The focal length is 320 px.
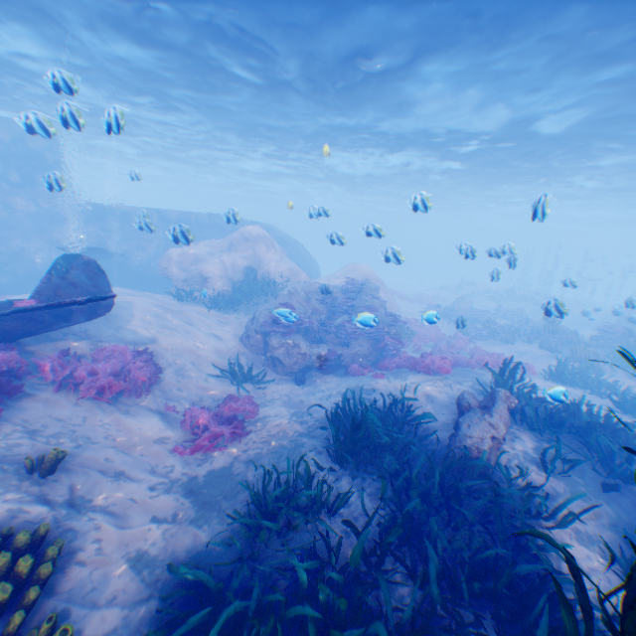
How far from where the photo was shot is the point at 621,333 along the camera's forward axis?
1908 centimetres

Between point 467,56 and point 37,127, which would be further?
point 467,56

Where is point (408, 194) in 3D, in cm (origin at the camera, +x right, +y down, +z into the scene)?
(1242, -1690, 4344)

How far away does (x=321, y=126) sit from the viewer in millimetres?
21125

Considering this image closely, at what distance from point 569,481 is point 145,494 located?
8741mm

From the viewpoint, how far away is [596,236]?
7500 cm

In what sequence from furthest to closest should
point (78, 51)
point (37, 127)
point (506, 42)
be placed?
point (78, 51), point (506, 42), point (37, 127)

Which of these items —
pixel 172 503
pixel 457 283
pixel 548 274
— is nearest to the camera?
pixel 172 503

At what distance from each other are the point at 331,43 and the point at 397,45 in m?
2.52

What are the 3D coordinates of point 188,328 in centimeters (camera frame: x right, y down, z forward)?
(-531, 43, 1302)

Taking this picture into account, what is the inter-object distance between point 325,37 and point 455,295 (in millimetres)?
32446

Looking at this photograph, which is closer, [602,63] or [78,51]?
[602,63]

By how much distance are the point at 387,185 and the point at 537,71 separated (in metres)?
26.8

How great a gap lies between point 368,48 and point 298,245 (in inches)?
753

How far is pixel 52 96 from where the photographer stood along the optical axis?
2045 centimetres

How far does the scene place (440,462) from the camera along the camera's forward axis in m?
6.89

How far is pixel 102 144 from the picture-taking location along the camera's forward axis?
105ft

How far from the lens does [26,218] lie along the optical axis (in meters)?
19.8

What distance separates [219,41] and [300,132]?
10537 millimetres

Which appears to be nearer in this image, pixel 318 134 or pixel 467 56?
pixel 467 56

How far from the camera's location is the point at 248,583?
455 centimetres

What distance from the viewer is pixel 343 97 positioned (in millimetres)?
16641

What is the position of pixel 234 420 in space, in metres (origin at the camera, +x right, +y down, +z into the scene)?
(-2.32, 2.84, 8.77)
